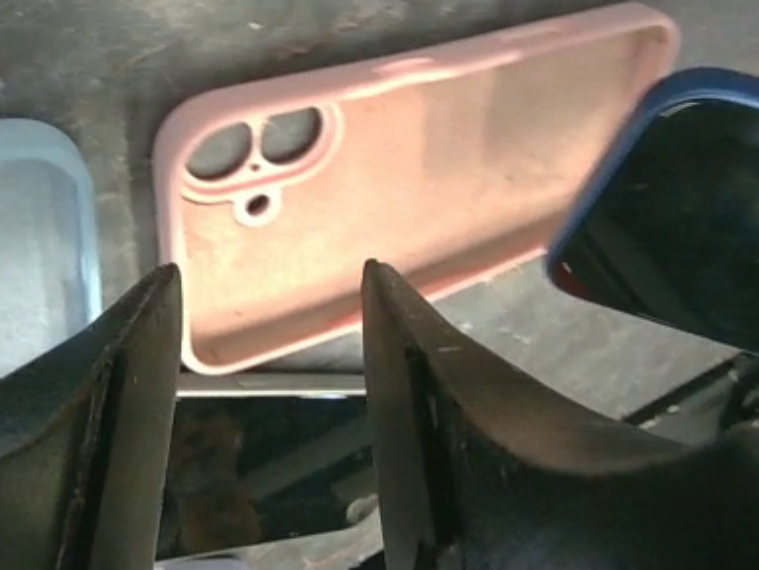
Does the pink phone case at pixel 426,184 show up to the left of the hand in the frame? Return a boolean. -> False
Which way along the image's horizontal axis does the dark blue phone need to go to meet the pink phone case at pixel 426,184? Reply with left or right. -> Left.
